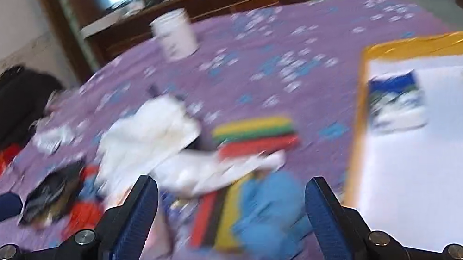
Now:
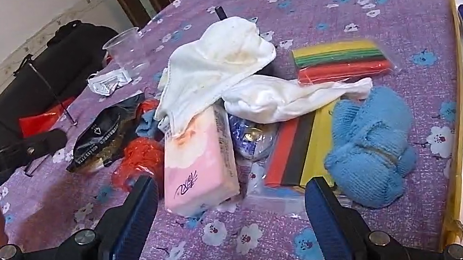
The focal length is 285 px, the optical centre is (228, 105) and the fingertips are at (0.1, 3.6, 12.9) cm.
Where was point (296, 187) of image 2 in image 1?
[213, 248]
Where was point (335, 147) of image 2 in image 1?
[239, 219]
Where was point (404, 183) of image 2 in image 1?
[301, 243]
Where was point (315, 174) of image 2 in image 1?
[225, 239]
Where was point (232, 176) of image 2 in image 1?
[162, 238]
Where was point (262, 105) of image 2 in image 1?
[184, 181]
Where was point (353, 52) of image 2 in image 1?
[267, 128]
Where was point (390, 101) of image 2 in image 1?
[284, 183]
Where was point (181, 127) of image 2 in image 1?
[118, 195]
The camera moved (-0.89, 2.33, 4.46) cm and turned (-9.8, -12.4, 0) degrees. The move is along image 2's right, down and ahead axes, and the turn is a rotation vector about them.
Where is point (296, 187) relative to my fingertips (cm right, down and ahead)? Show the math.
Same point in image 1: (213, 248)
Lens distortion: too large to triangulate
Depth by eye: about 17.0 cm
Right of the camera: about 4.2 cm
Down from the camera: about 5.1 cm
From the fingertips = (right, down, depth) - fingertips = (4.2, 5.1, 17.0) - (0.1, 3.6, 12.9) = (4.1, 1.5, 4.1) cm
If I closed now, would that point be between the fingertips? no
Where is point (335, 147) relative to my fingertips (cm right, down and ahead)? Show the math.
Same point in image 1: (239, 219)
Lens distortion: too large to triangulate
Depth by eye: about 14.5 cm
Right of the camera: about 5.7 cm
Down from the camera: about 2.3 cm
From the fingertips = (right, down, depth) - fingertips = (5.7, 2.3, 14.5) - (0.1, 3.6, 12.9) = (5.6, -1.3, 1.6) cm
If I closed now, would that point be between the fingertips? no
